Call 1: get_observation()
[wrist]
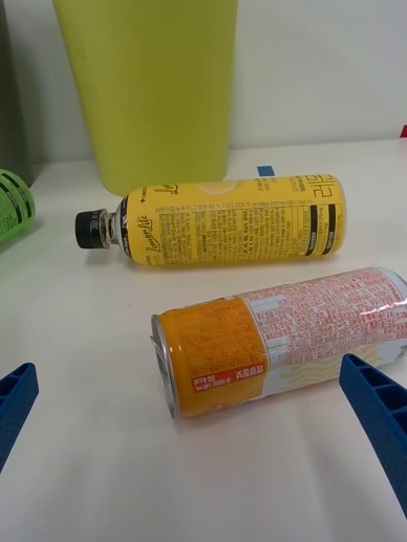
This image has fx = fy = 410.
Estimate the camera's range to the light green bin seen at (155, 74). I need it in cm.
38.3
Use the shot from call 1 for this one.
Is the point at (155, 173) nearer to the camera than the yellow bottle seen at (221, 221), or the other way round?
yellow bottle seen at (221, 221)
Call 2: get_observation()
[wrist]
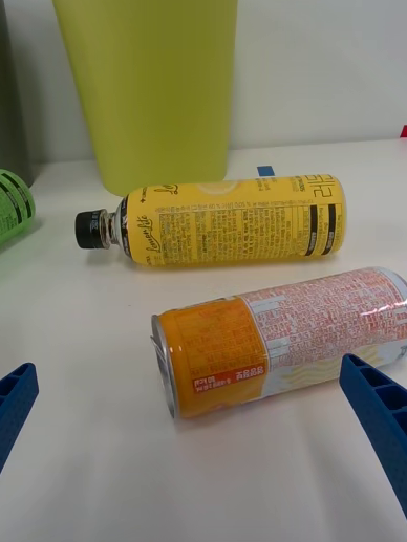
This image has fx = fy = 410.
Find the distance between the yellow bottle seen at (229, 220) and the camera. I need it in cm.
30.1
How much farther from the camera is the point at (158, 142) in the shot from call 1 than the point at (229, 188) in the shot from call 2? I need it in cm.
11.7
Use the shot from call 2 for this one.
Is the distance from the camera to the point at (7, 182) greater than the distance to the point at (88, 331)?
Yes
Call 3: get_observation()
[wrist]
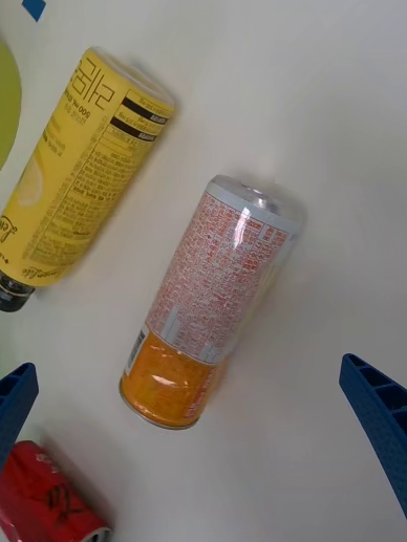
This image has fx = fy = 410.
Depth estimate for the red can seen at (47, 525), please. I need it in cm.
27.4
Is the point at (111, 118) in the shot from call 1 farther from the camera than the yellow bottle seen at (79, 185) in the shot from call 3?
Yes
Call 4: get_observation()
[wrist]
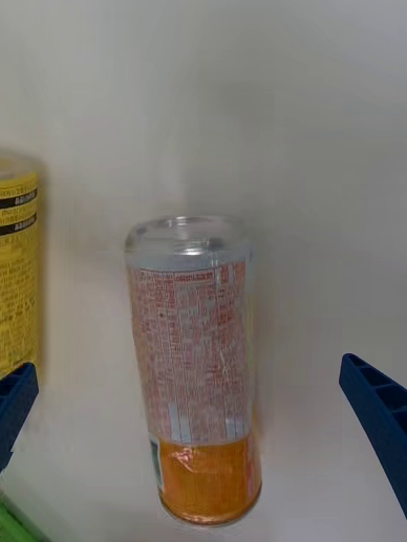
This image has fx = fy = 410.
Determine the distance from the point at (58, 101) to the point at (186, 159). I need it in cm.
7.7
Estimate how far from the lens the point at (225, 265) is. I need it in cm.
15.0
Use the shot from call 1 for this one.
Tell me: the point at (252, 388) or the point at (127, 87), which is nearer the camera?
point at (252, 388)
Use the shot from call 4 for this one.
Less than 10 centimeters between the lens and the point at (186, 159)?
No
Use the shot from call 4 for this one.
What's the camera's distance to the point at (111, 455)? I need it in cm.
28.1
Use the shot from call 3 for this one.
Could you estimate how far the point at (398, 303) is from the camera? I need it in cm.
20.3
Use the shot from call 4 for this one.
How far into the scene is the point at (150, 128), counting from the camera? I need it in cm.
18.9
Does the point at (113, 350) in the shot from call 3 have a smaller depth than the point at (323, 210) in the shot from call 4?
No
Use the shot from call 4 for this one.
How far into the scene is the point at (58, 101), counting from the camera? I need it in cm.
20.2
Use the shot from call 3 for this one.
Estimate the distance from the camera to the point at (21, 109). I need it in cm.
37.5
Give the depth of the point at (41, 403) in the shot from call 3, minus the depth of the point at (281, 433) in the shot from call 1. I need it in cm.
14.9
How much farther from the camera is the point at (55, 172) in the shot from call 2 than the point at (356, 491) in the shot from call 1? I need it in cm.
38.2
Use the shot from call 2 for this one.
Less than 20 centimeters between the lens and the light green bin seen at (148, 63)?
No
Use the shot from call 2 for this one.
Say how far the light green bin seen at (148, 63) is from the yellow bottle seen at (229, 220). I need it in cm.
18.9
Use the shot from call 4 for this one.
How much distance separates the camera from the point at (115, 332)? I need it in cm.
24.1
